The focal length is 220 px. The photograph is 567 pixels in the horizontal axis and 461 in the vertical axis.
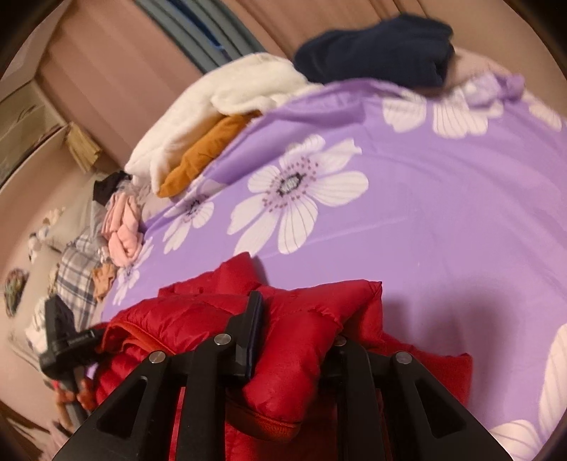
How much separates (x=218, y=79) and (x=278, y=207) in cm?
30.3

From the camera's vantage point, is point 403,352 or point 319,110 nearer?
point 403,352

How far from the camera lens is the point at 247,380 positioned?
65 mm

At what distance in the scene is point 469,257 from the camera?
10.6cm

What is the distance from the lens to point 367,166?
0.206m

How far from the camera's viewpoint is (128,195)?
58.2 cm

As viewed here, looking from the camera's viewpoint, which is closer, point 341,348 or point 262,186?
point 341,348

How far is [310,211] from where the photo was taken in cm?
22.7

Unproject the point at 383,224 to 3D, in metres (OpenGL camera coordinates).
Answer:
(0.079, 0.011, -0.164)

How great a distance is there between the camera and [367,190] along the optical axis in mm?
192

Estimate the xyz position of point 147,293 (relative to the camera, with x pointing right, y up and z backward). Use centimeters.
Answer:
(-25.2, -10.0, -33.7)

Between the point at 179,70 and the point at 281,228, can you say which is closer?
the point at 281,228

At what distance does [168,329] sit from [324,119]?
0.303 m

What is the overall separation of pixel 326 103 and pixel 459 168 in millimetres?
203

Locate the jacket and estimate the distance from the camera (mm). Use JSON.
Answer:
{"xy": [298, 333], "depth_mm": 77}

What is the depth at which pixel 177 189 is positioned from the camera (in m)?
0.397

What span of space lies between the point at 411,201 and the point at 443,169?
1.76 inches

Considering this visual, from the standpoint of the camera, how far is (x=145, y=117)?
0.762 m
